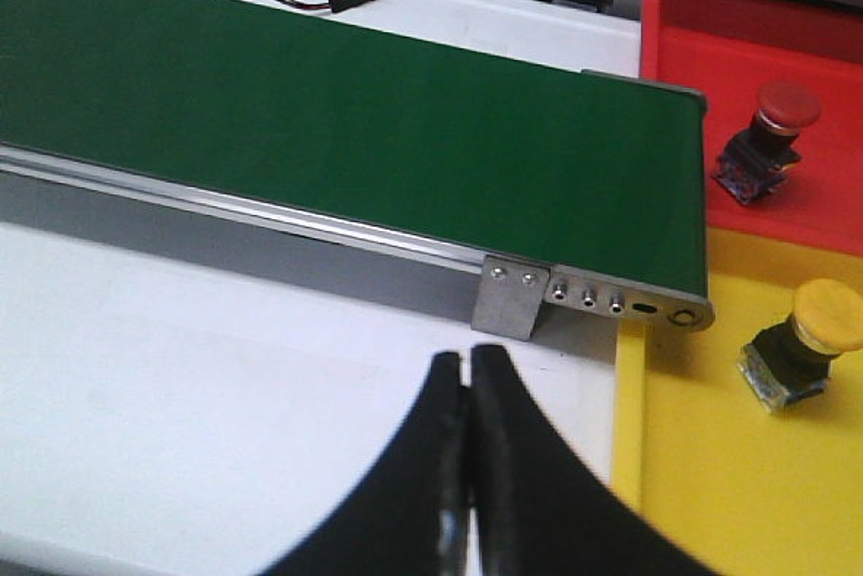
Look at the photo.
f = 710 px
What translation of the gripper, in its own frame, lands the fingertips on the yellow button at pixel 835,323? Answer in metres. right: 0.17, down: 0.10 and forward: 0.20
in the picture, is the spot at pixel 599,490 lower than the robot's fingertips yes
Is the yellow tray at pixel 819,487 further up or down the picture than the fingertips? down
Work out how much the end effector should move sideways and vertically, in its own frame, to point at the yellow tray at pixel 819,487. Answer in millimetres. right: 175 and down: 184
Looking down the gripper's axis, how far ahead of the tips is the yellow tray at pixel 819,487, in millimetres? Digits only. 186
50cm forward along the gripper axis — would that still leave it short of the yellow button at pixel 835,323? no
